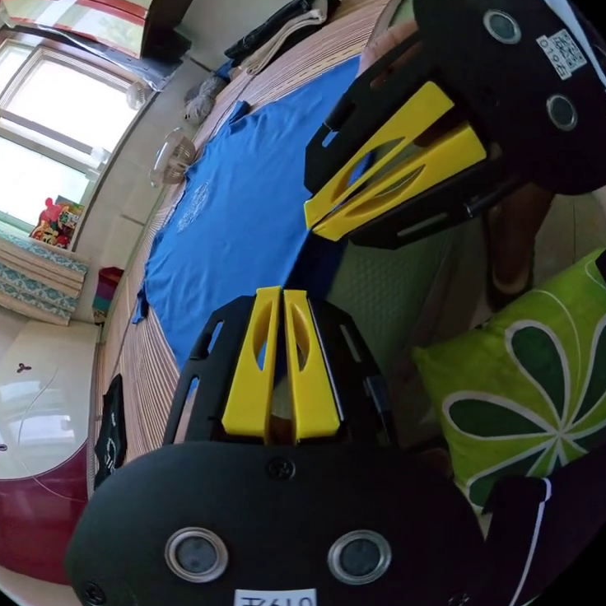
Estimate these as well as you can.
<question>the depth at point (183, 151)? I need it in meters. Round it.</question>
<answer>1.12 meters.</answer>
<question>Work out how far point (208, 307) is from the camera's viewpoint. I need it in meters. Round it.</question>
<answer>0.39 meters.</answer>
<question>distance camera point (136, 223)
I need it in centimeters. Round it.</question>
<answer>199 centimeters.</answer>
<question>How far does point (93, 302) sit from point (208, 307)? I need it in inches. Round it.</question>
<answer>106 inches.</answer>
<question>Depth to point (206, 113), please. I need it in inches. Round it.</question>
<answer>66 inches.</answer>
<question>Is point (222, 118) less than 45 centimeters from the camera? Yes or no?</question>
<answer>No.</answer>
